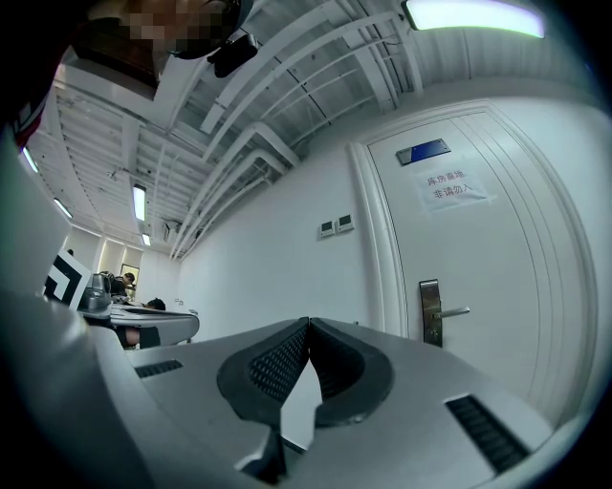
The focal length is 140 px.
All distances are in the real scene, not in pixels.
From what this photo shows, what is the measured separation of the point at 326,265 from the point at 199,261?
2675mm

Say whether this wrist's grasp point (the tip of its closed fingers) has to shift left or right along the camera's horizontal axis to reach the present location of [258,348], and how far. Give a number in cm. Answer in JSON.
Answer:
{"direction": "left", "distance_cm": 1.7}

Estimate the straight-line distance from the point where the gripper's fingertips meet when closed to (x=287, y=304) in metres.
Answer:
0.803

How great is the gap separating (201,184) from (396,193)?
248.1cm

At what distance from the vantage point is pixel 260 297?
1.006 meters

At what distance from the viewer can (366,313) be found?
0.567m

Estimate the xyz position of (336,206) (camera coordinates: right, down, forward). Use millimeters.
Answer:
(174, -233, 853)

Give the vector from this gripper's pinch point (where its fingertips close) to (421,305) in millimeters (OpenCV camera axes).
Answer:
(449, 182, 347)

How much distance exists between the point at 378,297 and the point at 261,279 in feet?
2.719

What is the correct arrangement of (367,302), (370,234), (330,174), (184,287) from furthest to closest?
1. (184,287)
2. (330,174)
3. (370,234)
4. (367,302)

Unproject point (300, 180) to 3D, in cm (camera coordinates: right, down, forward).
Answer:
(-5.8, -54.1, 115.7)

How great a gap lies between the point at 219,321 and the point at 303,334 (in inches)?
67.02

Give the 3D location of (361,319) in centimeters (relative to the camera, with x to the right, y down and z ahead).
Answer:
(23.8, 32.7, 57.1)

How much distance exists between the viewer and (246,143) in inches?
43.03

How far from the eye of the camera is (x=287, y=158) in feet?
3.899

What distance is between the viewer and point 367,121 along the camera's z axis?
3.058 feet

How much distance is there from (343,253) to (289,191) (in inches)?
30.79

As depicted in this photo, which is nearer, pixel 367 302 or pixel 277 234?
pixel 367 302

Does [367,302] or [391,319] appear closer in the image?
[391,319]

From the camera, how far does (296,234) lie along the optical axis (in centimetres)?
97.7

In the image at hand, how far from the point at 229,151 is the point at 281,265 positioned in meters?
1.118

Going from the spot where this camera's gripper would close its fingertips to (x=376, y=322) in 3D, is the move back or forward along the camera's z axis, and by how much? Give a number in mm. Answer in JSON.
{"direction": "forward", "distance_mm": 424}

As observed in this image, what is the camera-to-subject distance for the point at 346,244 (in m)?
0.735

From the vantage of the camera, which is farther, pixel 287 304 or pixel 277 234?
pixel 277 234

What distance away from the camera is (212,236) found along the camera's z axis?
2.202 m

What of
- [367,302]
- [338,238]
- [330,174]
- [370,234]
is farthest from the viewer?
[330,174]

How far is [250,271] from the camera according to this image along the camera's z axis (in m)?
1.185
